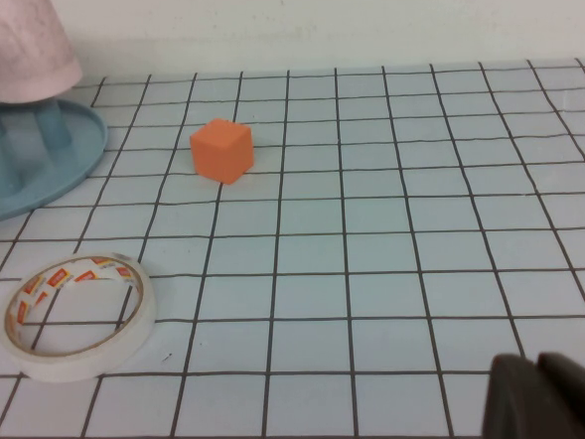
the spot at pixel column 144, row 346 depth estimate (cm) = 36.9
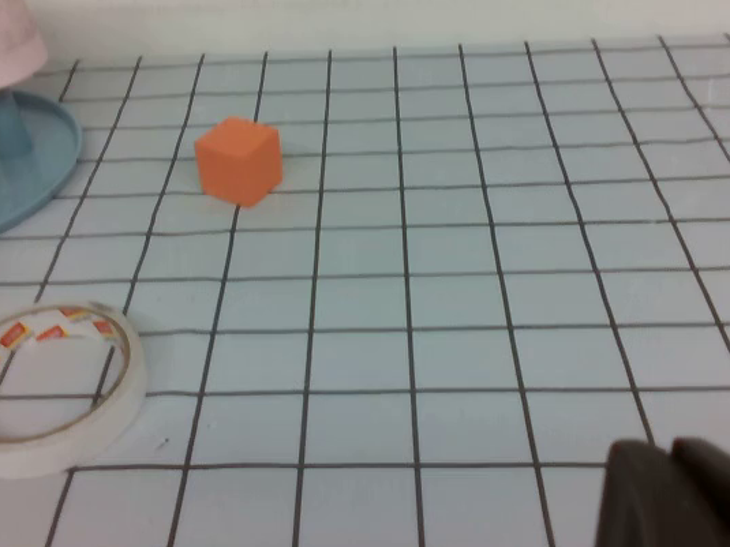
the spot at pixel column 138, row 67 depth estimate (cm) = 64.0
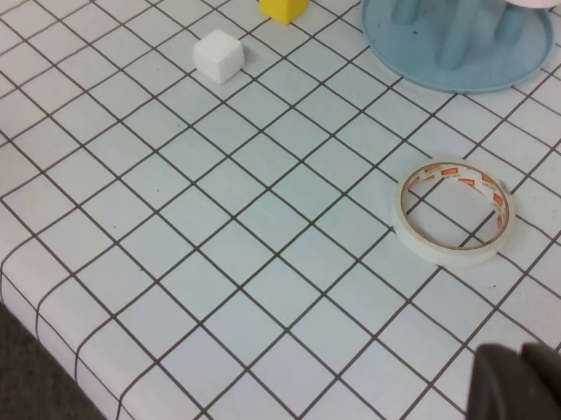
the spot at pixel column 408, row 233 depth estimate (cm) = 46.8
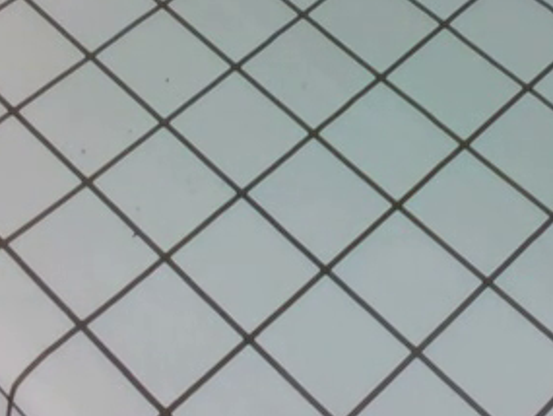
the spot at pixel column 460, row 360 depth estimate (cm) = 43.8
